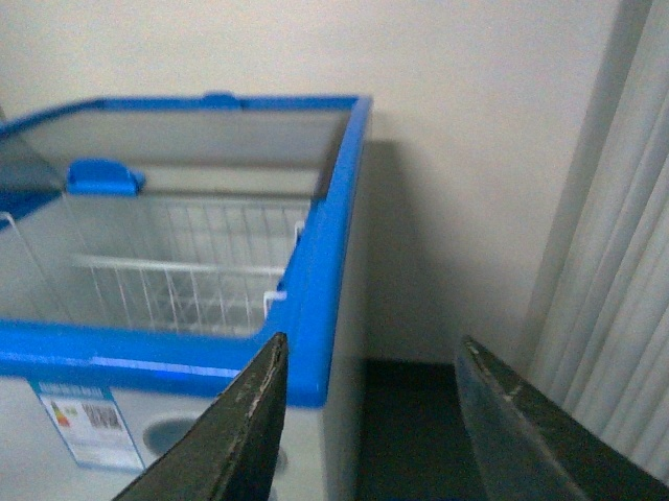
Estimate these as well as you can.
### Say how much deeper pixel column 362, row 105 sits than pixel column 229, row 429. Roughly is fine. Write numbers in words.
fifty-nine centimetres

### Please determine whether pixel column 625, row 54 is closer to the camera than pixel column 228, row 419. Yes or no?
no

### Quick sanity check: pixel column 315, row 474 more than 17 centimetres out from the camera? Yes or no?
yes

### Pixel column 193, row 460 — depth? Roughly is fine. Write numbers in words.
six centimetres

